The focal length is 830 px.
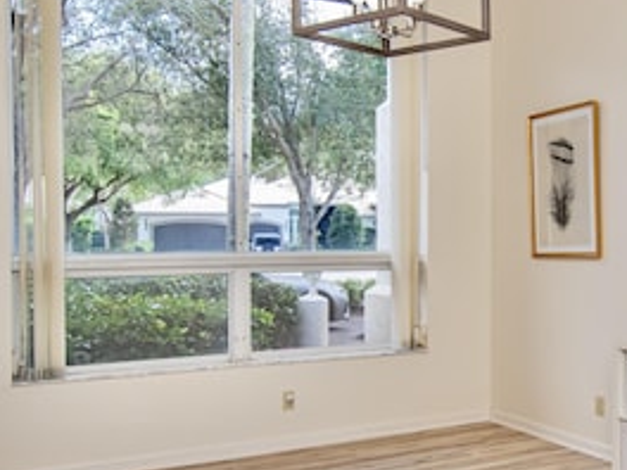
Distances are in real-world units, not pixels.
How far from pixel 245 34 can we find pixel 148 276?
5.08 feet

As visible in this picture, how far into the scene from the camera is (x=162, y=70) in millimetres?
4986

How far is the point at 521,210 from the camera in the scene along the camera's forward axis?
538cm

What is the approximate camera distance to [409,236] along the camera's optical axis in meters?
5.46

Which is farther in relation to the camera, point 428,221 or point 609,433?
point 428,221

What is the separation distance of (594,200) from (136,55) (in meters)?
2.74

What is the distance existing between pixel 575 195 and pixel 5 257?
10.3 feet

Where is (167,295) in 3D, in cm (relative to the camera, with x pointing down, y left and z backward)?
(35, 81, -501)

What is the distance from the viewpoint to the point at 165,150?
499 cm

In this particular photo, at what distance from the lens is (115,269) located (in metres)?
4.88

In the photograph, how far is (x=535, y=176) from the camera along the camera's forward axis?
205 inches

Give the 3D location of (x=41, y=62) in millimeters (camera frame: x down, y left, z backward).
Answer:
(-897, 1375, -4687)

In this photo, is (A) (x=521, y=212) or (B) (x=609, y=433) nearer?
(B) (x=609, y=433)

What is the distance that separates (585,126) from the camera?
4.73 m

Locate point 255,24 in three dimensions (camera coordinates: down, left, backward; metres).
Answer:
(-1.27, 0.32, -5.20)

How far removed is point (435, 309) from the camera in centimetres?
552

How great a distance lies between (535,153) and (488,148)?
1.78 ft

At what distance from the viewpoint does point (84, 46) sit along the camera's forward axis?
4.86 metres

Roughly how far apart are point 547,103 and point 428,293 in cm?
147

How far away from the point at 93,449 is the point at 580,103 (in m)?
3.37
